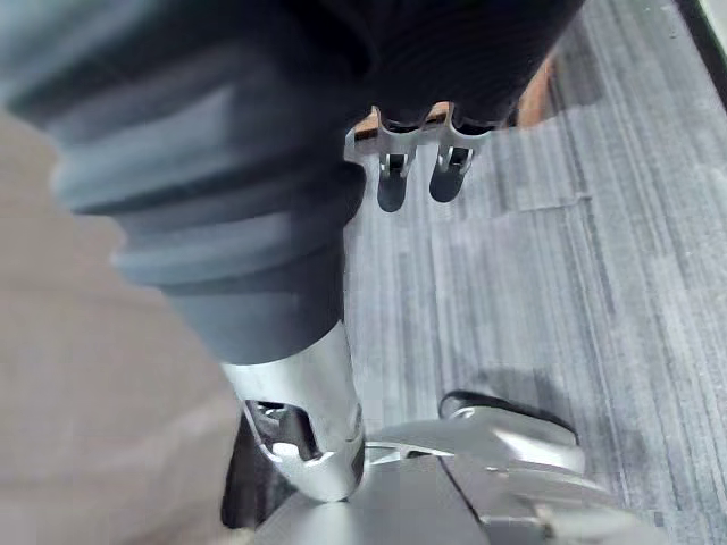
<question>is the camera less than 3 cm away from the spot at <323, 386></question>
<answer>Nope</answer>
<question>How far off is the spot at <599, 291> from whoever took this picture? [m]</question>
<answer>0.564 m</answer>
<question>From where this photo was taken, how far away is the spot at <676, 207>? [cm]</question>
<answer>57.1 cm</answer>
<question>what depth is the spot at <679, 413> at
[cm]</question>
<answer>48.7 cm</answer>
